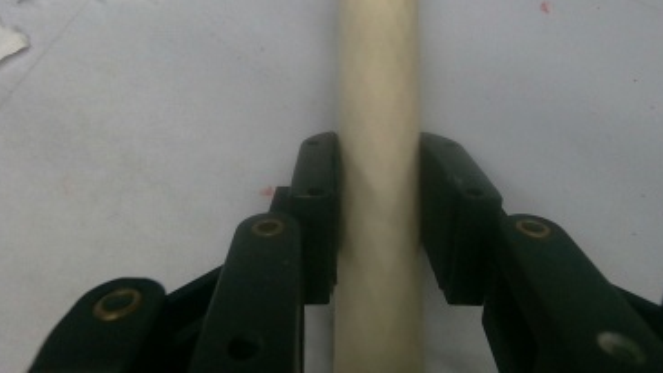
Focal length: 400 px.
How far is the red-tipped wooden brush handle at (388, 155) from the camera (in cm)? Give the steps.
Real span ≈ 1.7 cm
Opposite edges: (341, 155), (417, 155)
Apparent span = 417 − 341 = 76 px
Distance from the camera = focal length × real span / apparent span = 400 × 1.7 / 76 = 8.9 cm
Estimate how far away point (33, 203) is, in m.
0.109
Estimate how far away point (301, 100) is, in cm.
11.9
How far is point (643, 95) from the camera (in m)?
0.122
